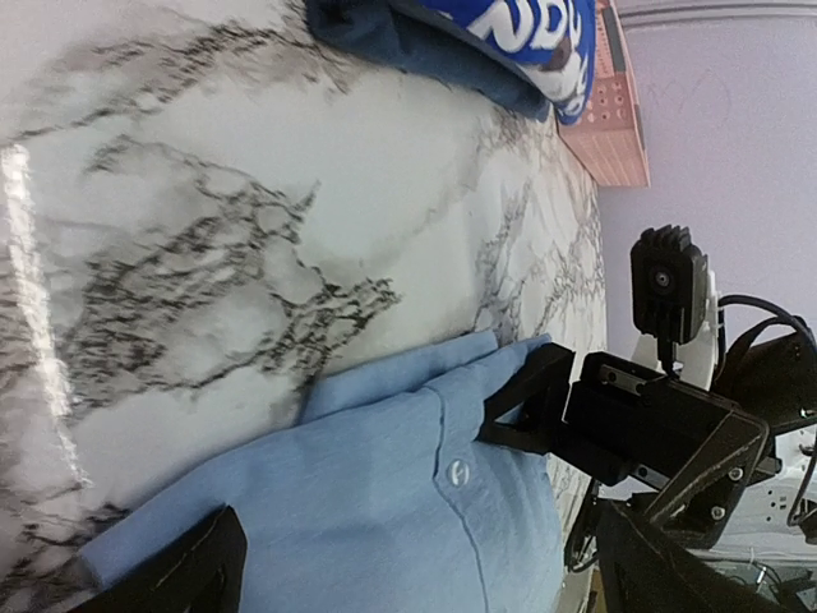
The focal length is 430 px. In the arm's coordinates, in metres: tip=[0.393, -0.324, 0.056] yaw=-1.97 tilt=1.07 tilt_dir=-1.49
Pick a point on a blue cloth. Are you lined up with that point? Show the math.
Blue cloth: pixel (373, 507)
Going straight down, the gripper lands at: (304, 499)
Offset right in the image ~ 0.030 m
Offset up in the image ~ -0.014 m
Image right, in the arm's axes = (cos(yaw), sin(yaw)) = (cos(-1.97), sin(-1.97)) = (-0.389, -0.921)
Image up, in the arm's axes = (-sin(yaw), cos(yaw)) = (0.921, -0.389)
Move = offset right * image right + offset up * image up = 0.030 * (-0.389, -0.921) + (-0.014) * (0.921, -0.389) = (-0.025, -0.022) m
Goal = tip + move = (0.393, -0.324) + (-0.025, -0.022) = (0.368, -0.346) m
Distance to move = sqrt((-0.025)**2 + (-0.022)**2) = 0.033 m
Lined up (within 0.02 m)? 0.033 >= 0.02, so no
